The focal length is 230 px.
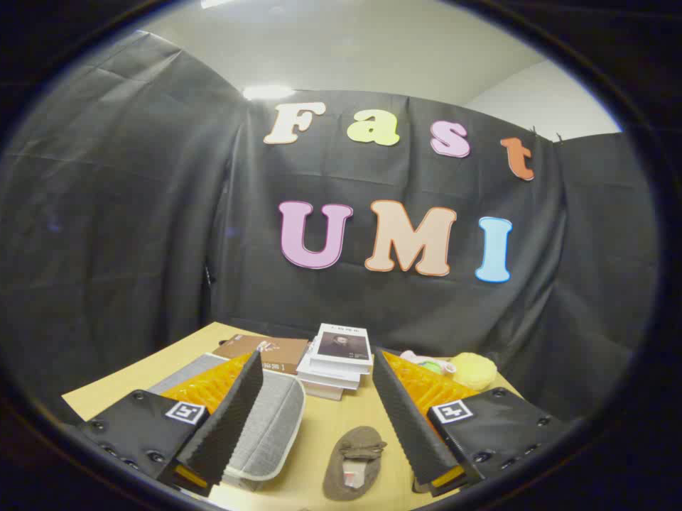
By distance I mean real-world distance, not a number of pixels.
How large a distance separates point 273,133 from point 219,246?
72.0 centimetres

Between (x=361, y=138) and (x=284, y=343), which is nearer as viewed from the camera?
(x=284, y=343)

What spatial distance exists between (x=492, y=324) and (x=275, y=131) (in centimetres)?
150.5

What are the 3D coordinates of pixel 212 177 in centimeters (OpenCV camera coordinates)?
(-58.2, -41.9, 89.7)

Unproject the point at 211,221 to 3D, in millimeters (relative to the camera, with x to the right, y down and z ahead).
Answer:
(-584, -186, 933)

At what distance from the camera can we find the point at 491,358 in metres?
0.831

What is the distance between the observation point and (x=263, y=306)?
1014mm

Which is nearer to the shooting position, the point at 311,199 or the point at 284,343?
the point at 284,343

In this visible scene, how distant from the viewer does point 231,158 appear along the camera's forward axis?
0.975 metres

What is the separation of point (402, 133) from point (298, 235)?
2.442 ft

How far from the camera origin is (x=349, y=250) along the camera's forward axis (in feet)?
3.175

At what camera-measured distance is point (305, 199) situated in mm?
1000

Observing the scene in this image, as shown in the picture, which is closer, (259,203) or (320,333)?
(320,333)

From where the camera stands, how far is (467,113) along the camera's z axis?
0.868 meters

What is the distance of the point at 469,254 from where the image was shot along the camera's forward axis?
35.03 inches

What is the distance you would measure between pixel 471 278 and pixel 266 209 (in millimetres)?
977

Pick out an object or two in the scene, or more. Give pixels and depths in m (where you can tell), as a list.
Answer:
- grey fabric storage box (273, 425)
- small brown shoe (354, 460)
- wooden table (320, 433): 0.340 m
- brown book (263, 351)

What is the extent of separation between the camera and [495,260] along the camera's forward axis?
865 millimetres
